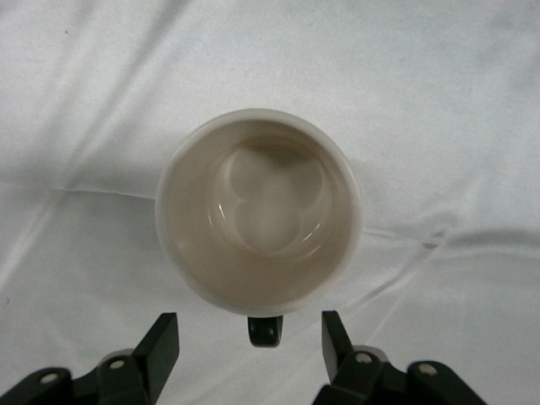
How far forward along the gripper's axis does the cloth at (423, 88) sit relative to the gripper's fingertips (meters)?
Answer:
0.070 meters.
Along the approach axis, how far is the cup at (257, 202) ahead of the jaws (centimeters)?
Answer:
5.9 centimeters.
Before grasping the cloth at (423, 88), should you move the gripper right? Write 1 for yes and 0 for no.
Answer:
1
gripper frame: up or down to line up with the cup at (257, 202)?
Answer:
Up.
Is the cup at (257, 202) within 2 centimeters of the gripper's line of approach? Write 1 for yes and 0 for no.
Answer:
0
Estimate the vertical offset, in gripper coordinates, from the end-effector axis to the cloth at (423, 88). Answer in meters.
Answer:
Up 0.131 meters.
